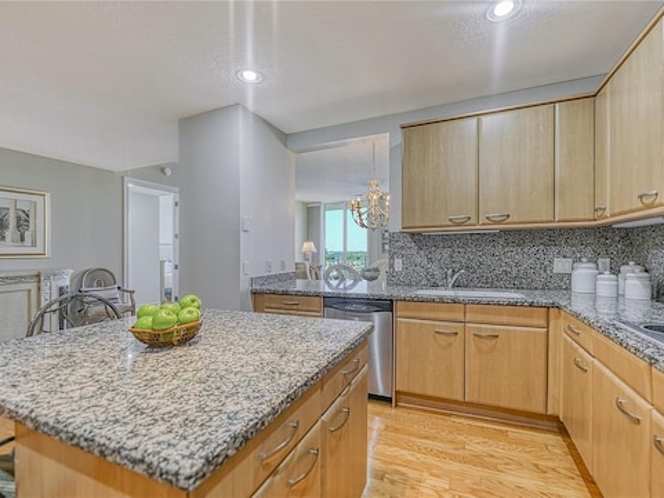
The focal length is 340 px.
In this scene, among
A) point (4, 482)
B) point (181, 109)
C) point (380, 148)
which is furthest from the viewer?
point (380, 148)

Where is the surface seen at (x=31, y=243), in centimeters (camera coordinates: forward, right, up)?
(394, -349, 7)

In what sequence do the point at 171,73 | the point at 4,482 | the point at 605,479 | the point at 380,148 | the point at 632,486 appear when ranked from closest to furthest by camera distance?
the point at 4,482
the point at 632,486
the point at 605,479
the point at 171,73
the point at 380,148

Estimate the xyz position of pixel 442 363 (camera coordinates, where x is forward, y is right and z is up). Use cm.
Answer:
(236, 76, -79)

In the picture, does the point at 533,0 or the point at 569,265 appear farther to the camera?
the point at 569,265

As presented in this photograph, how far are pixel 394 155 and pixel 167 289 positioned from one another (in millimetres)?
4951

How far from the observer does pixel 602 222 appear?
2114 mm

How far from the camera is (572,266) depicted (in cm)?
253

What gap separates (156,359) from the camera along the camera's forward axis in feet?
3.39

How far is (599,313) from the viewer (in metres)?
1.67

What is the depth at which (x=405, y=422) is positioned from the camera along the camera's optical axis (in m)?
2.32

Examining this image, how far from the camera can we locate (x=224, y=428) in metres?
0.63

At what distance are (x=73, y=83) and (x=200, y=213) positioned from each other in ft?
4.01

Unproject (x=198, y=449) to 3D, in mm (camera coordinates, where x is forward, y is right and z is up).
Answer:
(564, -222, -331)

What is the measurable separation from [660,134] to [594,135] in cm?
81

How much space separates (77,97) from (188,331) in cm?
250

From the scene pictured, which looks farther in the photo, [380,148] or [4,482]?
[380,148]

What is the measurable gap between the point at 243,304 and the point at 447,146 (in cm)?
203

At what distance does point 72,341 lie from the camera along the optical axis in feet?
4.09

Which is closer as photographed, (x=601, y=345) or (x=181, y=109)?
(x=601, y=345)

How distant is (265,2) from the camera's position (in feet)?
5.47

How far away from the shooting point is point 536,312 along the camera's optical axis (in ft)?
7.04

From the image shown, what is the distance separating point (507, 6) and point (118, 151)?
398cm
